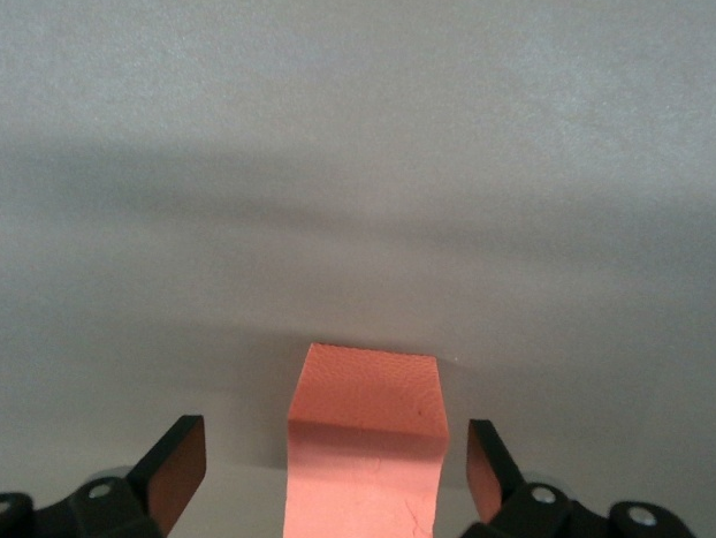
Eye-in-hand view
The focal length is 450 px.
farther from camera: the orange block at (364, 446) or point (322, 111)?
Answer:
point (322, 111)
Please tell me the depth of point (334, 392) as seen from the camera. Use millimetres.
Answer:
171 millimetres
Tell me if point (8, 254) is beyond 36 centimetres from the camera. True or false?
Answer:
false
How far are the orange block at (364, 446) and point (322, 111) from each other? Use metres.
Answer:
0.128 metres
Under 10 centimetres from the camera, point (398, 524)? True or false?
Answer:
false
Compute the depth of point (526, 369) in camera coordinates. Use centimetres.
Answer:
20.5 centimetres
